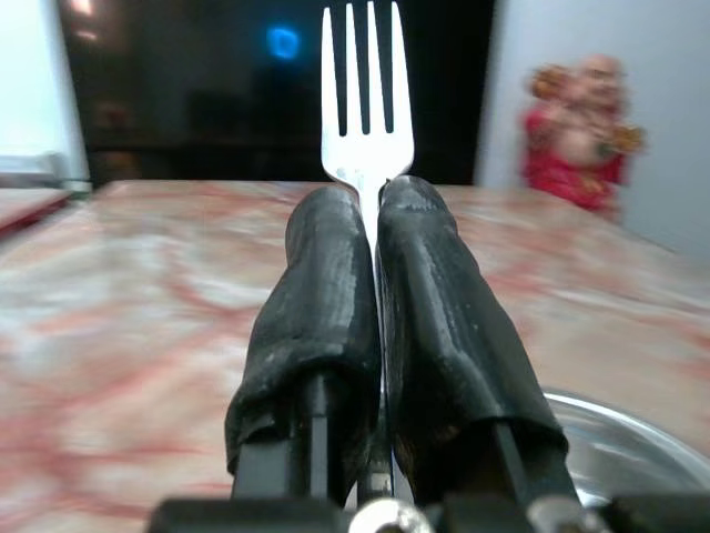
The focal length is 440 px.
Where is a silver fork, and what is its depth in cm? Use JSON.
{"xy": [358, 160], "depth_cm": 11.0}
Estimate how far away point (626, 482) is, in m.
0.196
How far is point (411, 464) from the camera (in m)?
0.069
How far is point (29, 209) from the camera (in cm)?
82.6
